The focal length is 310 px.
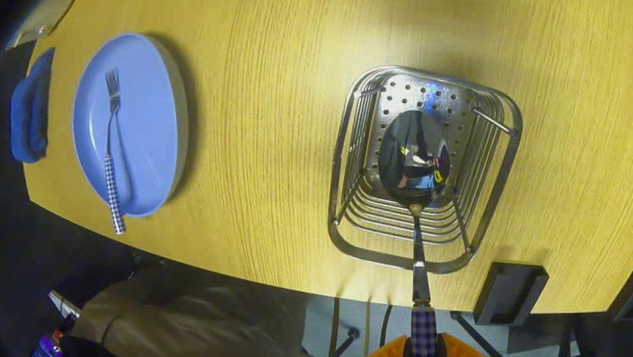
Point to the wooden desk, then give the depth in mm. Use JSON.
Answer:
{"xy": [593, 96], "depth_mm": 167}

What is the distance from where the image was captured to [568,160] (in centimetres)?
19.0

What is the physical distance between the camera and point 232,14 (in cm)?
23.8

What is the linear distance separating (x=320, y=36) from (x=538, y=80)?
6.66 inches

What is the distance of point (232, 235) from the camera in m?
0.31

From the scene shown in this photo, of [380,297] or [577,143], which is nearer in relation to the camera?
[577,143]

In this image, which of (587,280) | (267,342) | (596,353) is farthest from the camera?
(596,353)

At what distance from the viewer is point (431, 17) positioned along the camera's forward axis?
0.19 m

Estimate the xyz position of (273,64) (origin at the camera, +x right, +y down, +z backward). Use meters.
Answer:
(-0.041, -0.104, -0.242)

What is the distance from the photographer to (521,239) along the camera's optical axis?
224 mm

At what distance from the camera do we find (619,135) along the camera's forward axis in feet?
0.55

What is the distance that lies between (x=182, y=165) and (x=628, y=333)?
830mm

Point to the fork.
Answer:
(114, 194)

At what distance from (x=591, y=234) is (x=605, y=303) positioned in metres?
0.12

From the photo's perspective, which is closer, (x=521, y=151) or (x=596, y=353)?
(x=521, y=151)

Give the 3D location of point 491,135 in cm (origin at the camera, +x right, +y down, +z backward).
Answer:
(12.5, -4.0, -20.4)

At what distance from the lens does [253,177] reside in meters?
0.28

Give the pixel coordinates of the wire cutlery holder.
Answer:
(353, 172)

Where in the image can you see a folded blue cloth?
(32, 107)

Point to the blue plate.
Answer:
(141, 87)

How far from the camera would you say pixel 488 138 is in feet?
0.67

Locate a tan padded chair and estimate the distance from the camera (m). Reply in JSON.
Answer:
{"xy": [190, 336], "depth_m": 0.346}

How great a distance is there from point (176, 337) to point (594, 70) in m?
0.55
